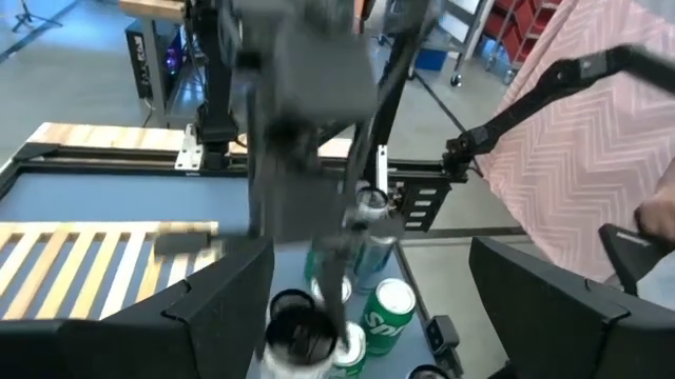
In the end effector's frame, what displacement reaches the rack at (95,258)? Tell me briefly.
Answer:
That's 28.6 centimetres left, 14.3 centimetres down and 23.2 centimetres forward.
